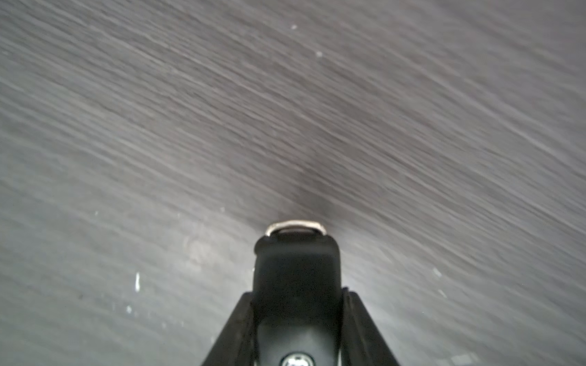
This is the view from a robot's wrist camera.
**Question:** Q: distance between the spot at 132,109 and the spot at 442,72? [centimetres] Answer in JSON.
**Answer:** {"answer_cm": 14.3}

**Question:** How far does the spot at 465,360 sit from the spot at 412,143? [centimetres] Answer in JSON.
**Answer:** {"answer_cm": 12.4}

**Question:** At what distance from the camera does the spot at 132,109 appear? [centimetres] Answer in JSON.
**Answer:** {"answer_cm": 10.7}

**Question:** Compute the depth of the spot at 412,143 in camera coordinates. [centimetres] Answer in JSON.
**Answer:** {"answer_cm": 11.0}

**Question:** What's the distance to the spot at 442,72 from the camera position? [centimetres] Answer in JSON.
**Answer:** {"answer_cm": 10.3}

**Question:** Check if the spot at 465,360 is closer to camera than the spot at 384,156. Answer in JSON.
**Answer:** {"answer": false}

